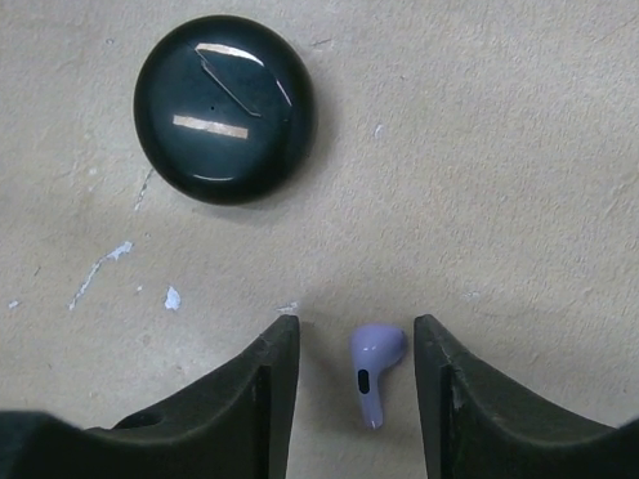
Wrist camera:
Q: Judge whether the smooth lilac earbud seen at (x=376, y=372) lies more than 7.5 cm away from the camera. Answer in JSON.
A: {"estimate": true}
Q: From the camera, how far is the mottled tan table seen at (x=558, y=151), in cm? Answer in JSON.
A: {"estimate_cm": 14.0}
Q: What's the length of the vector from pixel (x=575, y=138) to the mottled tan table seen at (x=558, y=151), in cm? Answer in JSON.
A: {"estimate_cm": 0.6}
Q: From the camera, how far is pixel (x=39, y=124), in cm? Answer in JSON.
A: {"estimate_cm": 16.3}
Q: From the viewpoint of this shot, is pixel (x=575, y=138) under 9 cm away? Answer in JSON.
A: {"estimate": false}
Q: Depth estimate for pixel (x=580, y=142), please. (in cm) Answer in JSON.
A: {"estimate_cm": 13.8}
